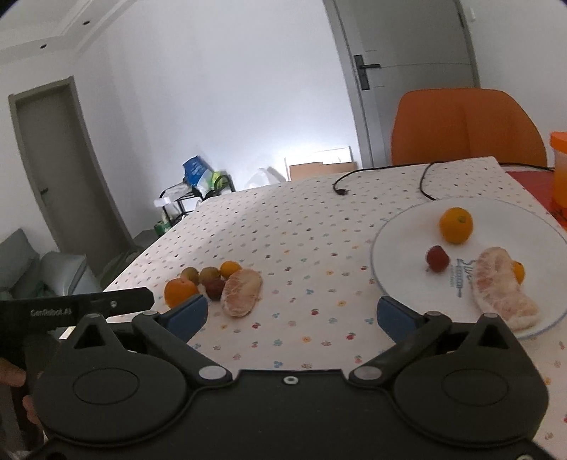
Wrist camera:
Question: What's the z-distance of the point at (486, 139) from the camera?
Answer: 21.5 in

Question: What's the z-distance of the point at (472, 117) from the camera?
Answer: 21.8 in

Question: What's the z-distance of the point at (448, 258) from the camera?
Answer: 8.5 in

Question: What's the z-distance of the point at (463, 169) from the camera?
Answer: 16.3 in

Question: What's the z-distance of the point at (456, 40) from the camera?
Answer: 40.8 in

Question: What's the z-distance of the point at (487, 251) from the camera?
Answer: 7.5 in

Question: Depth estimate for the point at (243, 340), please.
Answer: 8.8 in

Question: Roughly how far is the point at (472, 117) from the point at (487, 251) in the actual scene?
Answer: 23.5 in

